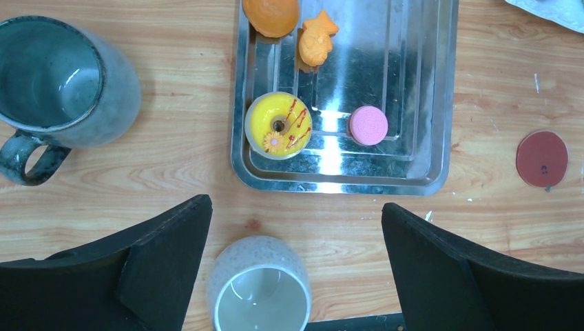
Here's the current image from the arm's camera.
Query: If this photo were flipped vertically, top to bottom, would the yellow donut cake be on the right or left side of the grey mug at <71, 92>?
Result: Right
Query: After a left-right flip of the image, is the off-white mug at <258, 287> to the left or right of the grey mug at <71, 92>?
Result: Left
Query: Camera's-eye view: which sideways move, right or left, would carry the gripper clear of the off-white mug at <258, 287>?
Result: Right
